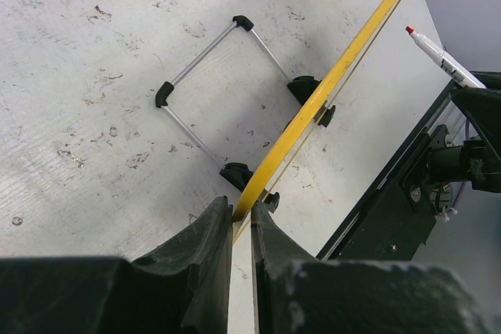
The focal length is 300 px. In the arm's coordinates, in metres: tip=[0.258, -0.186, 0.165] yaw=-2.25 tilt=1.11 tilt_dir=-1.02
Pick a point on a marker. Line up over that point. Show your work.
Marker: pixel (461, 76)
Where the gripper would land: (152, 204)
Offset right in the picture ≈ 0.180 m
Offset up in the picture ≈ 0.100 m
Picture right, in the arm's axes = (cos(yaw), sin(yaw)) = (cos(-2.25), sin(-2.25)) = (-0.628, -0.778)
Picture up, in the arm's axes = (-sin(yaw), cos(yaw)) = (0.778, -0.628)
Move = offset right · picture right + offset up · picture up = 0.180 · (-0.628, -0.778) + 0.100 · (0.778, -0.628) = (-0.035, -0.203) m
Target = tip + move = (0.258, -0.186) + (-0.035, -0.203) = (0.223, -0.389) m
Distance to move = √((-0.035)² + (-0.203)²) = 0.206 m
Already lined up (within 0.02 m)? 0.206 ≥ 0.02, so no
